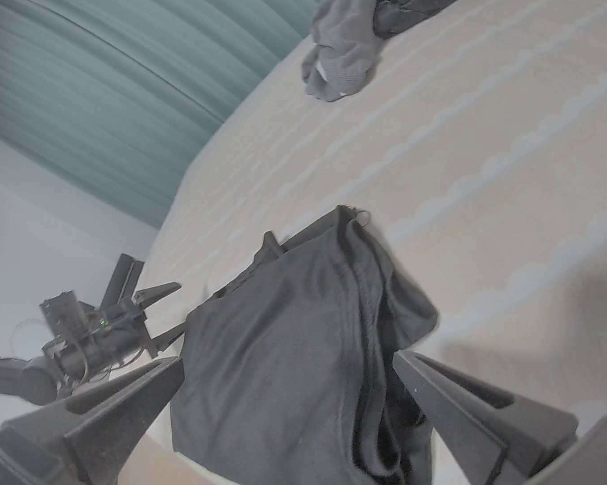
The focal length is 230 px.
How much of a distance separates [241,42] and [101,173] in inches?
69.20

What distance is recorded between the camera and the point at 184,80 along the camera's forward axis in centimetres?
122.1

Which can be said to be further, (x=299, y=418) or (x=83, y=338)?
(x=83, y=338)

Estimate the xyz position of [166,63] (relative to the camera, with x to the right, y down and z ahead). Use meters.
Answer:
(-0.860, -1.171, 1.102)

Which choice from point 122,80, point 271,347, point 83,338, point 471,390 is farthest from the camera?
point 122,80

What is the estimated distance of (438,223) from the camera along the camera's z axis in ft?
0.484

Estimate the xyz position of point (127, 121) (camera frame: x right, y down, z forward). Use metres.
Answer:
(-1.344, -0.950, 1.361)

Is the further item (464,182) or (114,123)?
(114,123)

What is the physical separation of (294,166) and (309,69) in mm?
268

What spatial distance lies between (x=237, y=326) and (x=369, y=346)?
0.141 metres

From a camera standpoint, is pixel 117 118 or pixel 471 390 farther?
pixel 117 118

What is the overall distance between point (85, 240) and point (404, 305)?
2809 mm

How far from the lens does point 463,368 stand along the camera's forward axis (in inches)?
3.94

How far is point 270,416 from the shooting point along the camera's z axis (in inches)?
5.83

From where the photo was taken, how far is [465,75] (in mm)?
174

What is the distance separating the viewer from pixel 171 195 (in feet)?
6.614

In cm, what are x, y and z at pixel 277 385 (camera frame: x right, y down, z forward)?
(-1.8, 11.0, 16.0)

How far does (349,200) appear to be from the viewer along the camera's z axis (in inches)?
8.61

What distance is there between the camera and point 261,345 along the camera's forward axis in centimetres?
19.0

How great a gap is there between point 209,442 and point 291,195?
29.9 cm

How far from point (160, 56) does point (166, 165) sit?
0.910 meters

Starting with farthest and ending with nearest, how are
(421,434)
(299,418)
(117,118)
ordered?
(117,118), (299,418), (421,434)

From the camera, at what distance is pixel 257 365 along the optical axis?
18.1 cm
